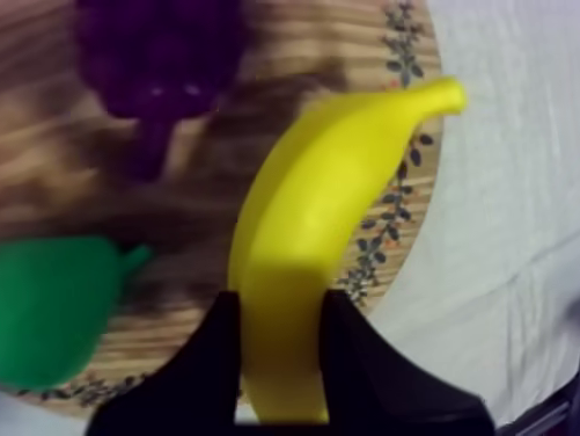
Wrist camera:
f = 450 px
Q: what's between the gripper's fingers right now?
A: a yellow toy banana
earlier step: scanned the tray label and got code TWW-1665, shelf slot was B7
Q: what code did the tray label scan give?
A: TWW-1665
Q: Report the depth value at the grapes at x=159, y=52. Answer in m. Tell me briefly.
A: 0.16 meters, roughly.
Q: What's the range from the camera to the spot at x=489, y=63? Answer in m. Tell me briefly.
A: Its depth is about 0.24 meters.
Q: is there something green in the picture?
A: yes, there's a green object on the left side.
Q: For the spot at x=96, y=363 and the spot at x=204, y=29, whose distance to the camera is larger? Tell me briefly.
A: Probably the spot at x=96, y=363.
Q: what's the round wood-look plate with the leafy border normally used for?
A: serving or holding food
